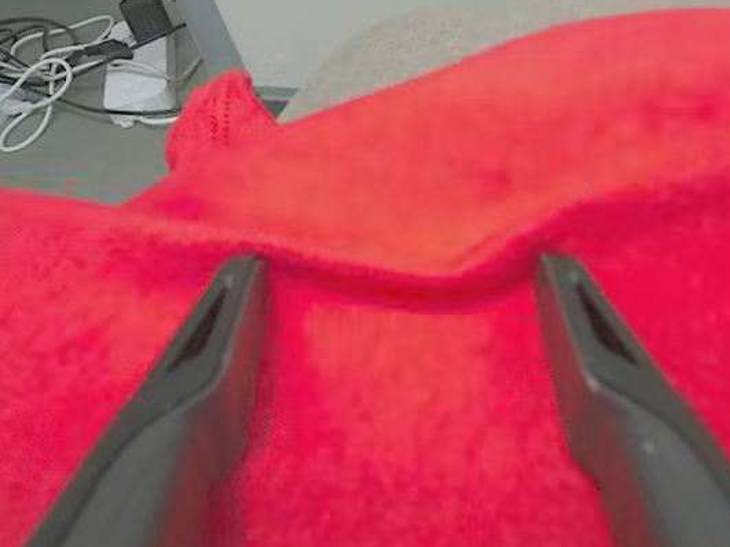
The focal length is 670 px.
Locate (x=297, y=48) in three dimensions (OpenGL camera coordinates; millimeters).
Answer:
(-75, 251, -740)

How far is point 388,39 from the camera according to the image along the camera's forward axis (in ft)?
1.058

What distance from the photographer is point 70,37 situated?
1118mm

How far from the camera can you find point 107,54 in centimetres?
105.3

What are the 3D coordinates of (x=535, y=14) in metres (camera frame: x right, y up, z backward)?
(0.079, 0.120, -0.297)

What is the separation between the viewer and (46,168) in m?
0.981

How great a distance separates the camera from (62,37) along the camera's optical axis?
3.687 feet

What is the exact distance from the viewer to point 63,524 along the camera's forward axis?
0.229ft

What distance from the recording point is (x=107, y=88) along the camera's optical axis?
3.340ft

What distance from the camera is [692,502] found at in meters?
0.066

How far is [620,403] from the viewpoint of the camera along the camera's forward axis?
77 mm

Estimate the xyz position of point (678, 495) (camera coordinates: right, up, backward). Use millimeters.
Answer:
(32, -23, -67)
